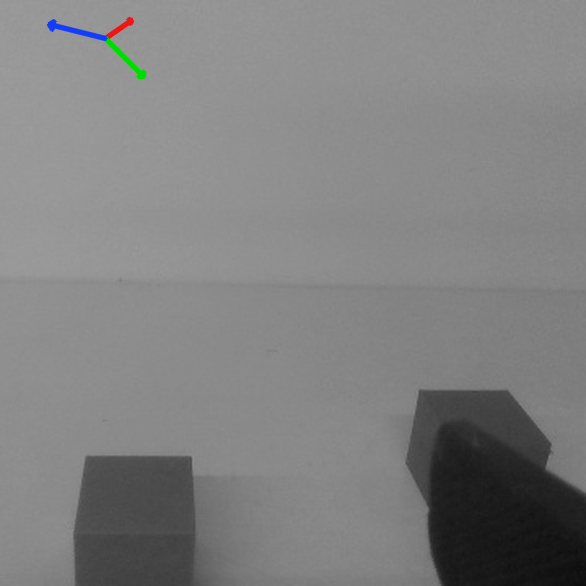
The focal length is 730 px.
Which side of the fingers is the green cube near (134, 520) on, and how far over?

left: 24 millimetres

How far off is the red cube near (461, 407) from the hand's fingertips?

307 millimetres

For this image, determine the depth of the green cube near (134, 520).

306 millimetres

